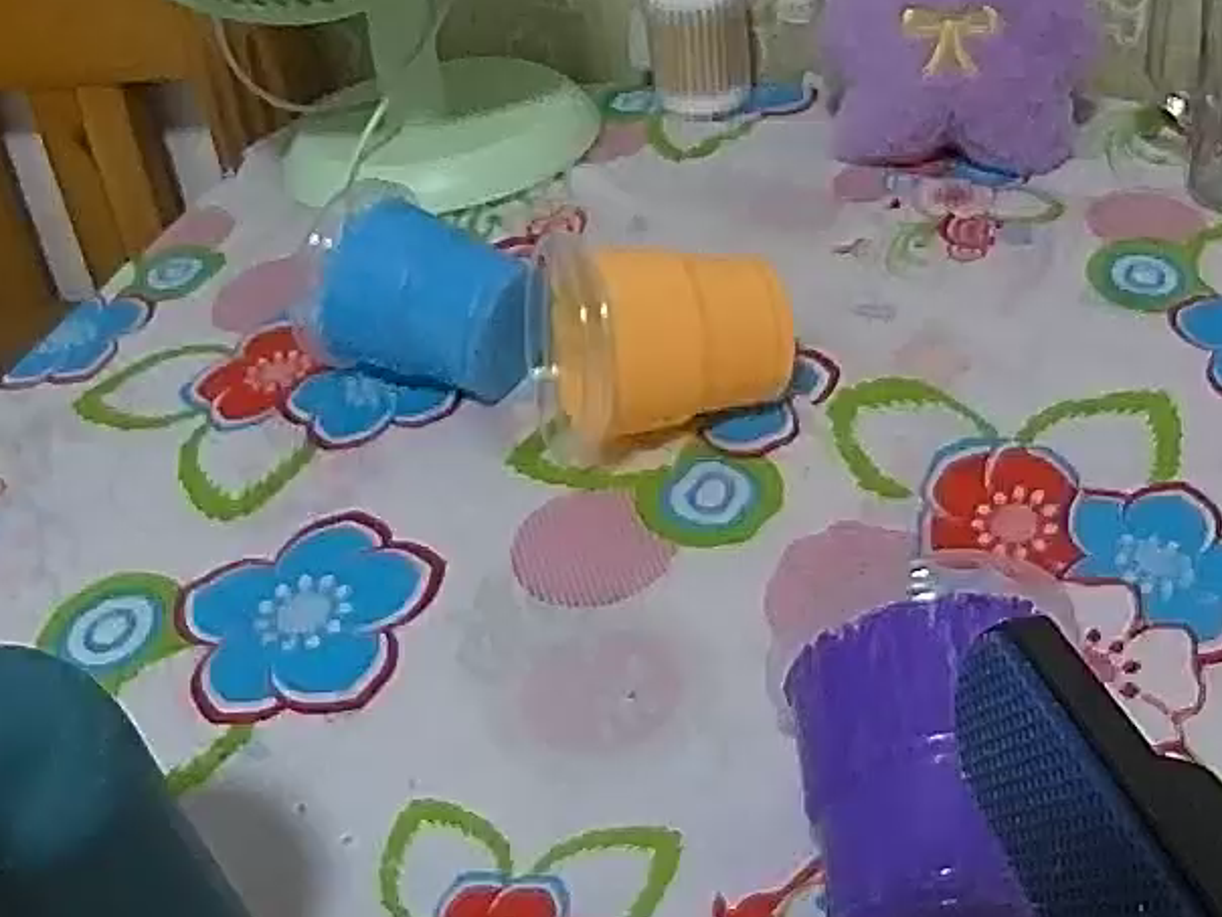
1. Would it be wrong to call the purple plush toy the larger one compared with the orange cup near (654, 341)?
no
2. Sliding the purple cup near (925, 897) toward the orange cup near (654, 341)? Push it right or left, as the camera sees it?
left
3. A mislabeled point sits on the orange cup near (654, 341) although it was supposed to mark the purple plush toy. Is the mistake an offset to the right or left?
left
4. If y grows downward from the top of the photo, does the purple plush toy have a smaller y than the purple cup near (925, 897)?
yes
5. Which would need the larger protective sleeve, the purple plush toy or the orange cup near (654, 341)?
the purple plush toy
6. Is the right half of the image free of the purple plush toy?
no
